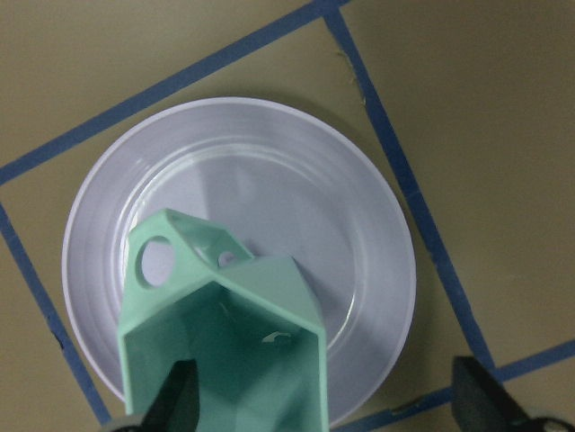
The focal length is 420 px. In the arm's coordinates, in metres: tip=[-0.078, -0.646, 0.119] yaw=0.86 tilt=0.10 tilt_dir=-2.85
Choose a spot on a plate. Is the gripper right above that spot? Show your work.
Plate: at (256, 166)
Going straight down, the gripper lands at: (325, 305)
Offset right in the picture ~ -0.038 m
Offset up in the picture ~ 0.083 m
Picture right, in the arm's axes = (cos(yaw), sin(yaw)) = (cos(0.86), sin(0.86)) = (0.652, 0.758)
Picture up, in the arm's axes = (-sin(yaw), cos(yaw)) = (-0.758, 0.652)
Move = offset right * picture right + offset up * picture up = -0.038 * (0.652, 0.758) + 0.083 * (-0.758, 0.652) = (-0.088, 0.025) m
Target = tip + move = (-0.078, -0.646) + (-0.088, 0.025) = (-0.166, -0.621) m
Length of the move = sqrt((-0.088)**2 + 0.025**2) = 0.091 m
Lined up (within 0.02 m)? 0.091 >= 0.02, so no
